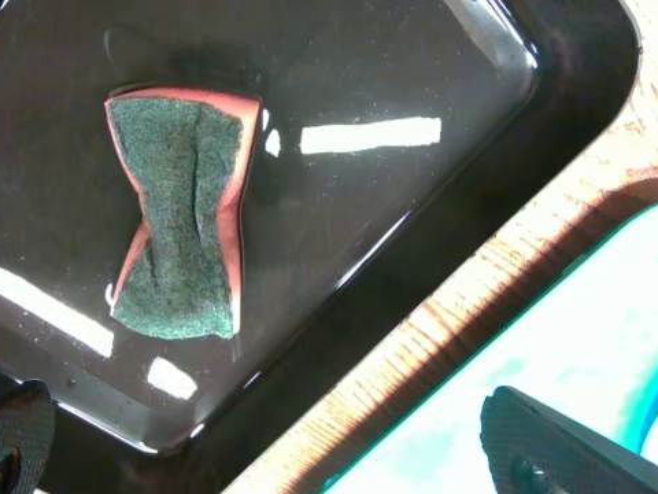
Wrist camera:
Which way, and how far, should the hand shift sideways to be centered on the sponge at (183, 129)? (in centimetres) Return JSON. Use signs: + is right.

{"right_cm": -2.7}

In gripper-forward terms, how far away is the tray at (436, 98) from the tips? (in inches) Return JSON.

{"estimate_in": 4.6}

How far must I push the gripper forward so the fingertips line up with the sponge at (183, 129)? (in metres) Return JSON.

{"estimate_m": 0.077}

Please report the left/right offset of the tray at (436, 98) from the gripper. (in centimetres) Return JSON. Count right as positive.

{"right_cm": 6.9}

